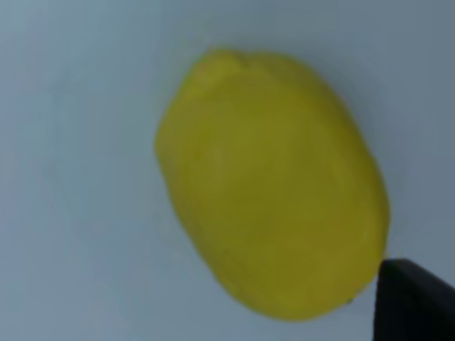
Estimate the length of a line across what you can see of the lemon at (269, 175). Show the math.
Physical span ≈ 8.8 cm
Opposite edges: (201, 56), (343, 304)
Apparent span = √((343 - 201)² + (304 - 56)²) = 286 px
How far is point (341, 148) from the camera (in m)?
0.164
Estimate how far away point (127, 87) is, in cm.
20.0
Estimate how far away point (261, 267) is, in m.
0.164
